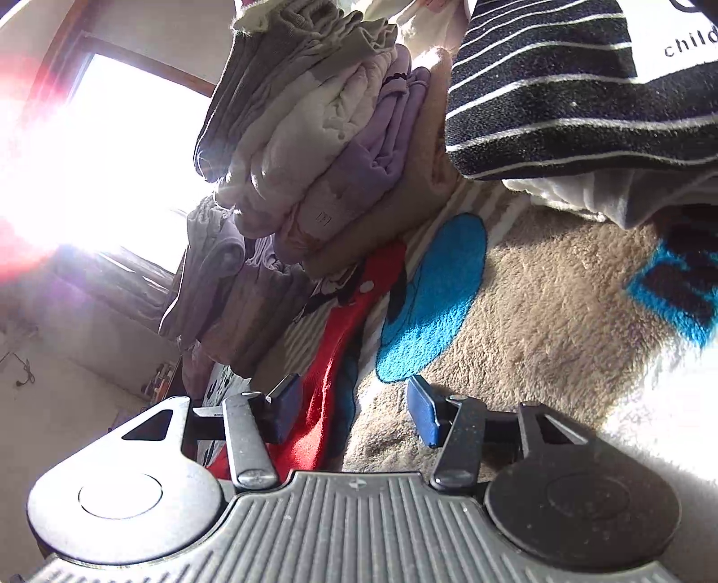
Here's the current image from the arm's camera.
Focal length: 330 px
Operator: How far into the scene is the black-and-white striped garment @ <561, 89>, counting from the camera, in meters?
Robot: About 0.057 meters from the camera.
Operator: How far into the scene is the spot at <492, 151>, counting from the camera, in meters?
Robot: About 0.087 meters from the camera.
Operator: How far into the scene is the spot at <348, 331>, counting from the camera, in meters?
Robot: About 0.251 meters from the camera.
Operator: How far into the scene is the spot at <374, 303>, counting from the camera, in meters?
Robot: About 0.257 meters from the camera.
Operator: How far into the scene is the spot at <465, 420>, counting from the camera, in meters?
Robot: About 0.078 meters from the camera.
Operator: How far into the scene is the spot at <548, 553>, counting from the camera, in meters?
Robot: About 0.034 meters from the camera.
